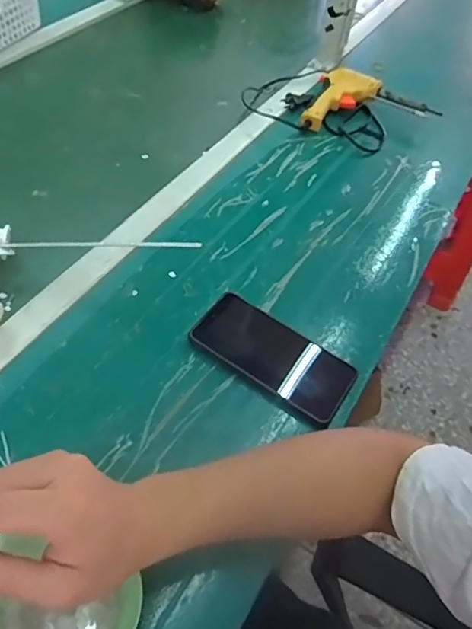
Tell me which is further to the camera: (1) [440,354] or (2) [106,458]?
(1) [440,354]

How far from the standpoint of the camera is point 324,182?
70.1cm

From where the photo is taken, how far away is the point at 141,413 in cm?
46.2

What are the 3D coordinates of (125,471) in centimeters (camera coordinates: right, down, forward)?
(-9.5, 13.6, 42.8)

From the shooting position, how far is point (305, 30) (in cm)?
103.2

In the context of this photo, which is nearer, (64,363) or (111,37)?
(64,363)

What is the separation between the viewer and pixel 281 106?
803mm

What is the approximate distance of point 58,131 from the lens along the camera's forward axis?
0.712 metres

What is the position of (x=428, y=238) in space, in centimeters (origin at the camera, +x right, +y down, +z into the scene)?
(25.4, -10.0, 65.5)

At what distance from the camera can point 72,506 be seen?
0.275 meters

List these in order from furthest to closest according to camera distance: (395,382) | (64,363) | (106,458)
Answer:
1. (395,382)
2. (64,363)
3. (106,458)

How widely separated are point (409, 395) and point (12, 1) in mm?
1305

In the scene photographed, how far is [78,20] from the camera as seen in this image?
0.954 m

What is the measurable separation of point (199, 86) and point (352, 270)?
0.486 m

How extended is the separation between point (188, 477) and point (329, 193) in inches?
18.06

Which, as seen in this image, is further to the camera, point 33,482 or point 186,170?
point 186,170

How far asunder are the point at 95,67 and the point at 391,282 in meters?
0.624

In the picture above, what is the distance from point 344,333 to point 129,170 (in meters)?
0.382

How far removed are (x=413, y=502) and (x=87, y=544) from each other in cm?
23.1

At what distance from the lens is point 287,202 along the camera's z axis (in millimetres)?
668

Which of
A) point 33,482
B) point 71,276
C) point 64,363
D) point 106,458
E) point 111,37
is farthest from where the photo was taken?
point 111,37

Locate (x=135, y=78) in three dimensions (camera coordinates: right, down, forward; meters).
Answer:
(-0.174, -0.408, 0.857)

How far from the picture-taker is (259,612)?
2.140 ft
